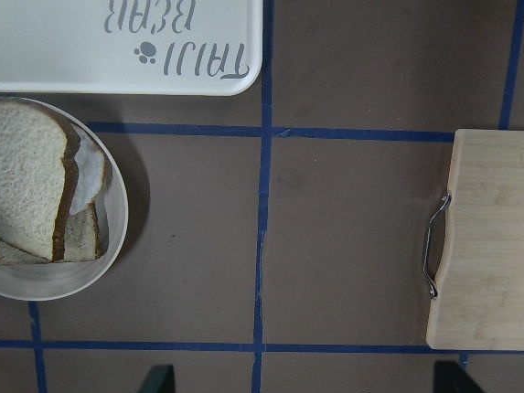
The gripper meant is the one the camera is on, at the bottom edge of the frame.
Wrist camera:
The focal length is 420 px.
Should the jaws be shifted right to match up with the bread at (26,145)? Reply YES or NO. NO.
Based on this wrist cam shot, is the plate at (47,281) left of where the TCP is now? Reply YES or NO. YES.
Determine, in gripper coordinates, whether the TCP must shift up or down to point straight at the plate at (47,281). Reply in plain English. To aim directly at the plate at (47,281), the end effector must shift, in its own frame, down.
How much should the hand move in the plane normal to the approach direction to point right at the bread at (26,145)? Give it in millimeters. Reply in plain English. To center the bread at (26,145) on the tool axis, the gripper moves 234mm left and 104mm up.
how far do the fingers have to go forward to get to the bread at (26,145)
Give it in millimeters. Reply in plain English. The fingertips would draw even with the bread at (26,145) after a forward move of 235mm.
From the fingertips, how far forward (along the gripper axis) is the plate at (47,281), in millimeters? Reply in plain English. Only counting the approach direction, the plate at (47,281) is forward of the fingertip plane by 282mm.
